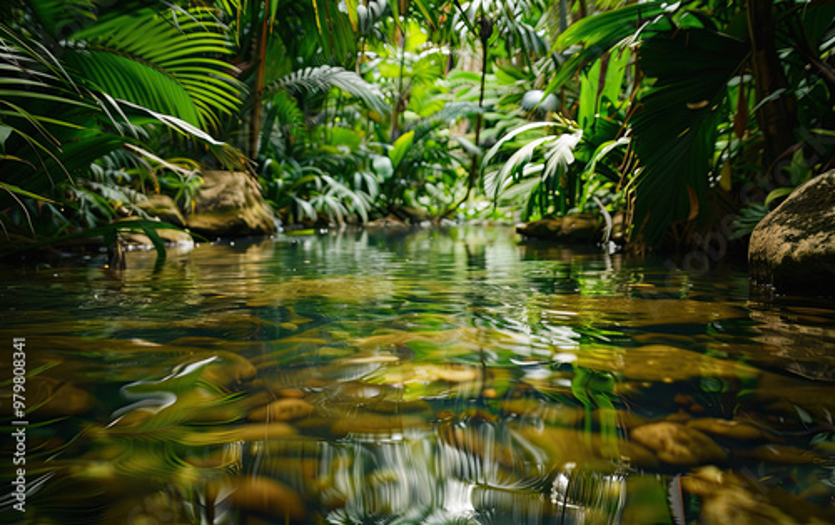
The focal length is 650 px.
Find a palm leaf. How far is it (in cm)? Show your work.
Location: (680, 124)
Endpoints: (653, 243), (700, 29)
Size in the image = sqrt((700 - 653)^2 + (243 - 29)^2) = 219 px
Physical size ≈ 77.9 cm
Distance from the camera = focal length * physical size / size in the image = 650 * 77.9 / 219 = 231.2 cm
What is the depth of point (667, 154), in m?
2.32
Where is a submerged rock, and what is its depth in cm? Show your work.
Location: (678, 443)
Endpoints: (632, 432), (725, 457)
Size in the image = sqrt((725 - 632)^2 + (457 - 432)^2) = 96 px
Physical size ≈ 14.2 cm
Distance from the camera = focal length * physical size / size in the image = 650 * 14.2 / 96 = 96.1 cm
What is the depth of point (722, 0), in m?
2.97
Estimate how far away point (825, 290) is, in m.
1.93
